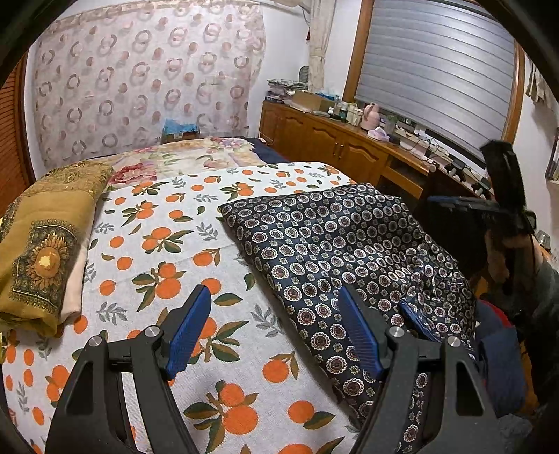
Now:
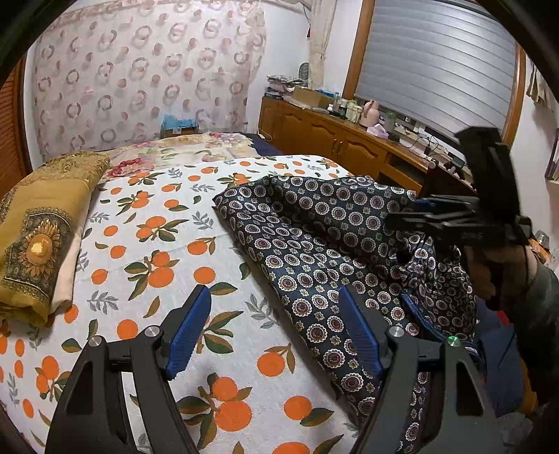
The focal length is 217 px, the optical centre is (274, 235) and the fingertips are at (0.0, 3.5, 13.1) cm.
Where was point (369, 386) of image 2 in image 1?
[370, 390]
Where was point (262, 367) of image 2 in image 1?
[267, 374]
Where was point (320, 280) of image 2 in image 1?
[324, 289]
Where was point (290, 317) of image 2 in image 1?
[295, 326]
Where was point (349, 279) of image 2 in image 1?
[351, 286]
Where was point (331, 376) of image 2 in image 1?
[333, 381]
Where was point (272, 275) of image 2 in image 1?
[278, 286]
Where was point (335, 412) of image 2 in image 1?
[336, 415]
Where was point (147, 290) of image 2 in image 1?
[155, 301]
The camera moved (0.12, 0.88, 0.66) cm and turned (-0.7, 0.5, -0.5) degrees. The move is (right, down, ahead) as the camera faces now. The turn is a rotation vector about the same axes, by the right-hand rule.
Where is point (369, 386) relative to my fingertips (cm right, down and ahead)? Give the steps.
Same point in image 1: (370, 390)
Lens distortion: too large to triangulate
Estimated depth ≈ 11.4 cm
Right of the camera ≈ 6.7 cm
Down from the camera ≈ 10.6 cm
From the fingertips = (right, down, depth) - fingertips = (6.7, 10.6, 11.4) - (0.0, 3.5, 13.1) = (6.7, 7.1, -1.7) cm
Would closing now pinch that exact spot? no
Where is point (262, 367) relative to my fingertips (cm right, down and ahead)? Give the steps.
Same point in image 1: (267, 374)
Lens distortion: too large to triangulate
Estimated depth ≈ 13.9 cm
Right of the camera ≈ -0.9 cm
Down from the camera ≈ 9.8 cm
From the fingertips = (right, down, depth) - fingertips = (-0.9, 9.8, 13.9) - (0.0, 3.5, 13.1) = (-0.9, 6.3, 0.8) cm
Would closing now pinch that exact spot? no
